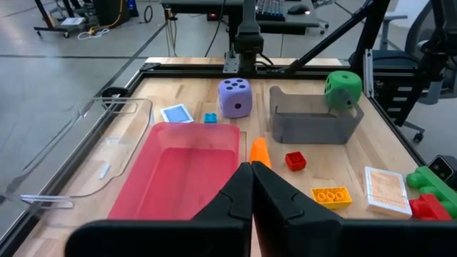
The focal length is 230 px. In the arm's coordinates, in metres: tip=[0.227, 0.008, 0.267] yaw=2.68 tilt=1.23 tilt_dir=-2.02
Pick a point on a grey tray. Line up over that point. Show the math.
Grey tray: pixel (313, 122)
Going straight down, the gripper lands: below the image
Error right in the image ≈ 0.162 m
Error up in the image ≈ 0.323 m
Image right, in the arm's axes = (cos(yaw), sin(yaw)) = (cos(2.68), sin(2.68)) = (-0.895, 0.445)
Image up, in the arm's axes = (-sin(yaw), cos(yaw)) = (-0.445, -0.895)
Move = error right * image right + error up * image up = 0.162 * (-0.895, 0.445) + 0.323 * (-0.445, -0.895) = (-0.289, -0.217) m
New position = tip + move = (0.227, 0.008) + (-0.289, -0.217) = (-0.062, -0.209) m
Length of the move = sqrt((-0.289)^2 + (-0.217)^2) = 0.361 m
Already lined up (within 0.02 m)? 0.361 >= 0.02, so no
